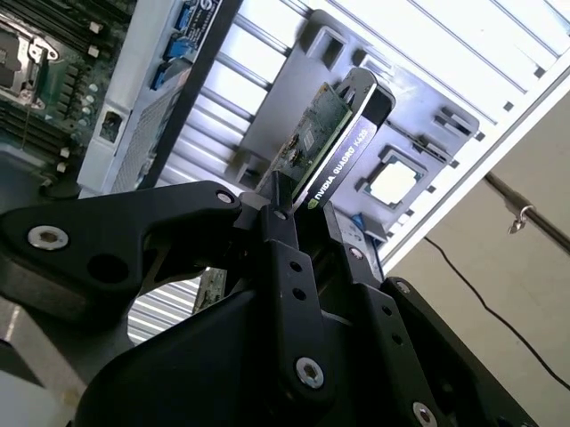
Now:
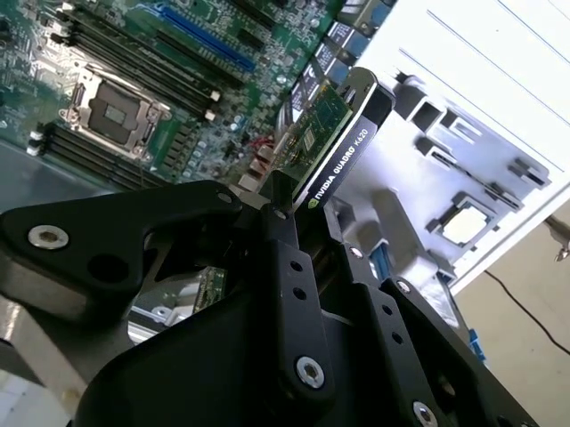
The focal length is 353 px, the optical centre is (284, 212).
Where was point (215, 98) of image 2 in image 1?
[95, 30]
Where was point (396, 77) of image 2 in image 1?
[304, 14]
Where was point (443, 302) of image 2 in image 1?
hidden
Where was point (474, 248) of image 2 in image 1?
[410, 212]
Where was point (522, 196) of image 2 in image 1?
[453, 151]
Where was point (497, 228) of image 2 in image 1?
[432, 188]
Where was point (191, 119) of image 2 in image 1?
[80, 59]
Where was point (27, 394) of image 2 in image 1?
out of view
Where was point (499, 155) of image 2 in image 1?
[423, 102]
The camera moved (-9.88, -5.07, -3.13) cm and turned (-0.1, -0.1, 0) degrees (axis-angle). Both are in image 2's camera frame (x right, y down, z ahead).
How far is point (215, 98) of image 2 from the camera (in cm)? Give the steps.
Same point in image 1: (95, 30)
Lens distortion: small
With the camera's turn undone = (95, 30) rotated by (0.1, 0.1, 0) degrees = (96, 29)
Parallax in x = 96 - 215 = -119 px
Pixels from centre = 96 - 284 = -188 px
Depth = (focal length * move right - pixels from centre * move ahead) / parallax = (353 * (-9.88) - (-188) * (-3.13)) / (-119) = (-3487.64 - 588.44) / (-119) = -4076.08 / (-119) = 34.3 cm
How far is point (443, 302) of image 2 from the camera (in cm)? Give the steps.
Same point in image 1: hidden, so can't triangulate
Depth ~ 40.1 cm
